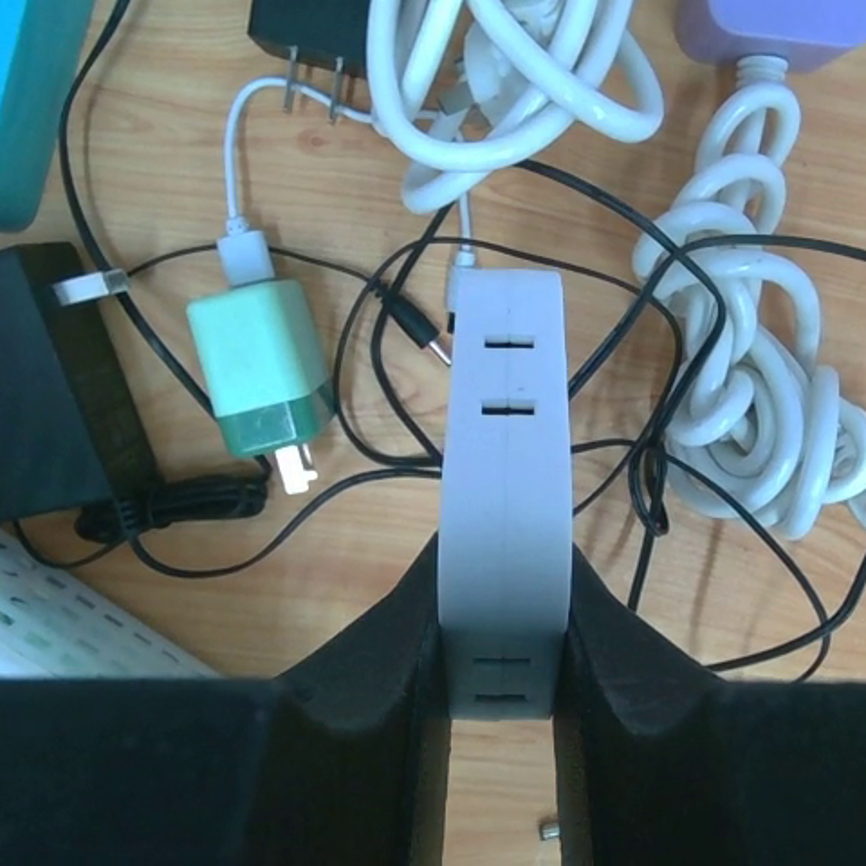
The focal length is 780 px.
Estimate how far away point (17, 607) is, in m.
0.210
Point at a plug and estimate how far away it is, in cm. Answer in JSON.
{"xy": [249, 323], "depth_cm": 20.7}
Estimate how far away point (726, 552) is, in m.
0.275
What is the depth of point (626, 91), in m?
0.233
